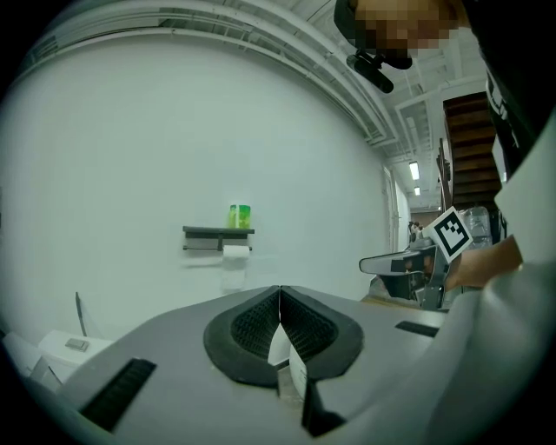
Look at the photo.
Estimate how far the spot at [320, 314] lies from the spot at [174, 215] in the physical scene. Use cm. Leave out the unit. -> 62.1
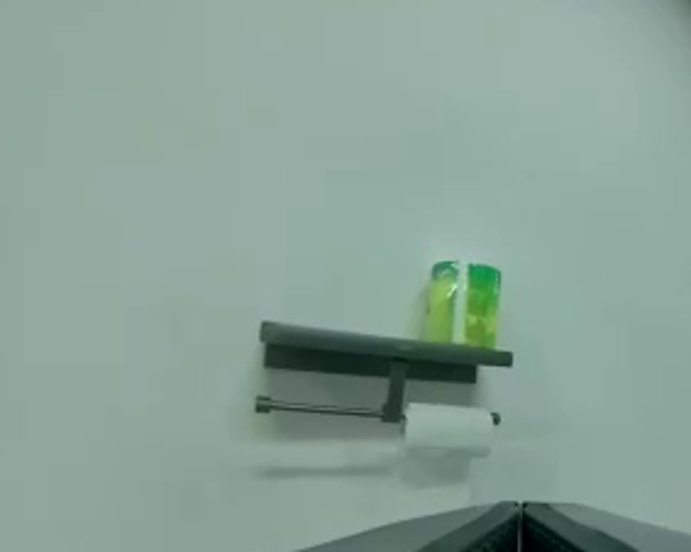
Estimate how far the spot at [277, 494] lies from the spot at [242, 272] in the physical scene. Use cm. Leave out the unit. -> 26.8
